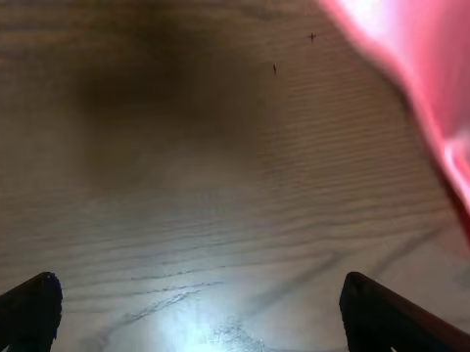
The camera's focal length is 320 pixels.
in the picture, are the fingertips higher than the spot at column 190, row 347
Yep.
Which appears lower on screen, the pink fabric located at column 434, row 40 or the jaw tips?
The jaw tips.
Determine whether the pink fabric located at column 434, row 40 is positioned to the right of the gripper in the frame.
Yep.
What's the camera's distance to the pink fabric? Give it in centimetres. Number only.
24.6
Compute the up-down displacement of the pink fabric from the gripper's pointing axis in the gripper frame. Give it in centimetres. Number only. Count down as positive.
-6.0
